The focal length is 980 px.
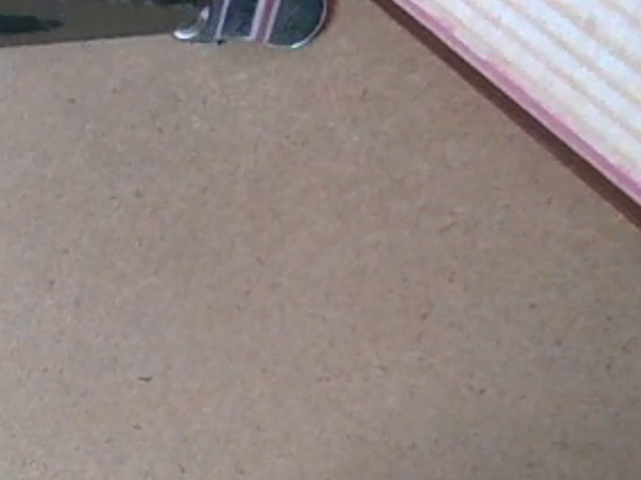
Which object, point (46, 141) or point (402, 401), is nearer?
point (402, 401)

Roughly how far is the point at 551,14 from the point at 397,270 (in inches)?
1.09

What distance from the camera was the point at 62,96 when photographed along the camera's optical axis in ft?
0.428

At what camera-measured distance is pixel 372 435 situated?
9.7cm

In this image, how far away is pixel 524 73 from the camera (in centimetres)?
9.1

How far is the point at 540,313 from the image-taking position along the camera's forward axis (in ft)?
0.304

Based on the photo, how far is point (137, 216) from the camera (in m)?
0.119

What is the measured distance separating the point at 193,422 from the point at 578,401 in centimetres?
4.2

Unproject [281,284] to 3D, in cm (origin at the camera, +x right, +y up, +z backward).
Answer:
(-0.4, -0.5, -10.7)

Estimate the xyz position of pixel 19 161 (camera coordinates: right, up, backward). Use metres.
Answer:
(-0.041, 0.011, -0.132)

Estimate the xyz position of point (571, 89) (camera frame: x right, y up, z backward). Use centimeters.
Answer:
(2.1, 1.3, -8.8)

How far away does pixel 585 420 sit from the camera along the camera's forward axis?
0.088m

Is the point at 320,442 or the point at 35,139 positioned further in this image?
the point at 35,139

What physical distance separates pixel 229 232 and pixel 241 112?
0.047 ft

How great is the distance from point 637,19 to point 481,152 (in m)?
0.019

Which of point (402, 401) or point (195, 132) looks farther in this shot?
point (195, 132)

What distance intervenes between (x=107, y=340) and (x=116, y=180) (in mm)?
21

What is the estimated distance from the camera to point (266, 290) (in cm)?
10.7

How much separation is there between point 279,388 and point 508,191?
0.101 feet

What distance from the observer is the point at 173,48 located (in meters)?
0.123

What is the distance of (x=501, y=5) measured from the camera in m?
0.093
